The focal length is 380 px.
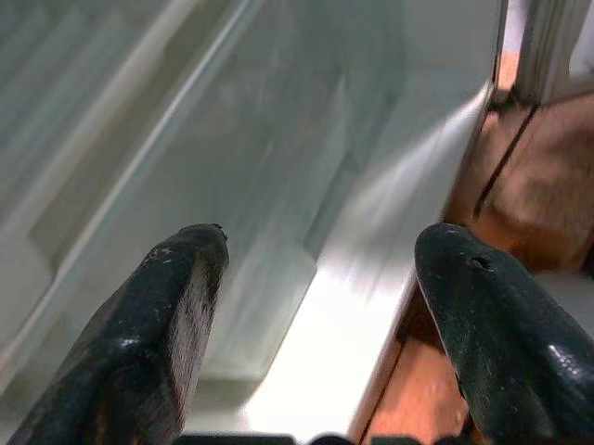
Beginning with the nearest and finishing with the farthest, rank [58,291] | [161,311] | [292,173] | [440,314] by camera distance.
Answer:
[161,311] → [440,314] → [58,291] → [292,173]

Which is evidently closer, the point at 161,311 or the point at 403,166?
the point at 161,311

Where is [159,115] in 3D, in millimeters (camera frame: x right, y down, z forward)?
(-61, -46, 159)

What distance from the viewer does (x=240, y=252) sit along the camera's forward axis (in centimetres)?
25.3

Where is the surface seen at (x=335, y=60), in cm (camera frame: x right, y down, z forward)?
(2.6, -12.2, 27.9)

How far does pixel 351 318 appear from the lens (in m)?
0.31

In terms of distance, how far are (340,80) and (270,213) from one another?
12.0 centimetres

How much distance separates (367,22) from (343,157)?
0.11 meters

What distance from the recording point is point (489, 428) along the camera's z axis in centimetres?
7.0

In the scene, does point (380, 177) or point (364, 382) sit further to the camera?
point (380, 177)

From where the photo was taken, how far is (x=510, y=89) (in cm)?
38.6

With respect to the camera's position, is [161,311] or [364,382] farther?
[364,382]

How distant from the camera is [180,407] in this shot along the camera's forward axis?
2.79 inches

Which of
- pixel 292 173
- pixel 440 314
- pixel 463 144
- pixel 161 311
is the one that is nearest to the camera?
pixel 161 311

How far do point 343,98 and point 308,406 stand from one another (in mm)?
249

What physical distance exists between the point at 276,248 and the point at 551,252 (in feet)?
0.97

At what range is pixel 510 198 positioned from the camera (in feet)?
1.22

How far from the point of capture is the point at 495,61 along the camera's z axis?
352 millimetres

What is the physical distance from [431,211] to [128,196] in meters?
0.26

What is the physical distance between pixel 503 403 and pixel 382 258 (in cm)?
26.2

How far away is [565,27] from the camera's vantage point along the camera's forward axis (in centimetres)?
31.1

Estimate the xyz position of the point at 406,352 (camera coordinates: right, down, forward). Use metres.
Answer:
(0.132, 0.164, 0.467)

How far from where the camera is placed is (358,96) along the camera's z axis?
0.32m
